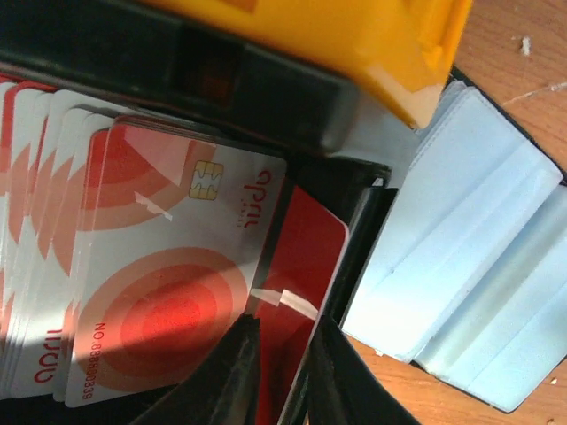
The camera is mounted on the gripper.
The vector from the surface at <190, 192> to the surface at <119, 330> has a length of 46 millimetres.
The vector from the surface at <459, 235> to the surface at <417, 258> has a length of 19 millimetres.
The vector from the surface at <281, 316> to the surface at <318, 336> has a length of 19 millimetres.
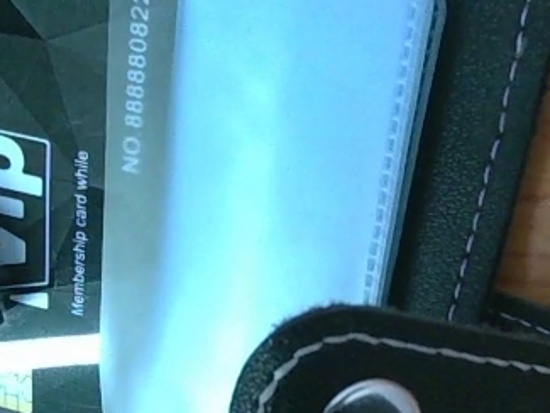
The vector from the surface at <383, 95> to the surface at <515, 190> has a length of 19 millimetres.
The vector from the surface at <92, 225> to the surface at <141, 39> has a length of 32 millimetres.
The vector from the surface at <462, 134> to the surface at <354, 114> has a length of 13 millimetres.
